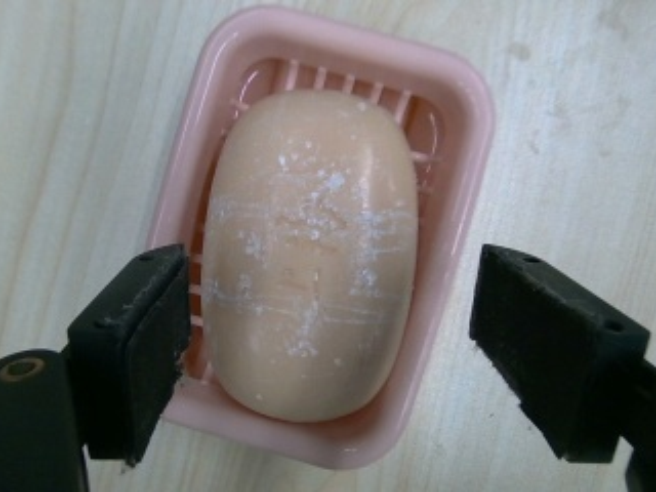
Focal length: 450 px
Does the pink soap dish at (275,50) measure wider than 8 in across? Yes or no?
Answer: no
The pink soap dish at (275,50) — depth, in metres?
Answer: 0.135 m
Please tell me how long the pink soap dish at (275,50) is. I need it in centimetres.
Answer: 12.3 cm
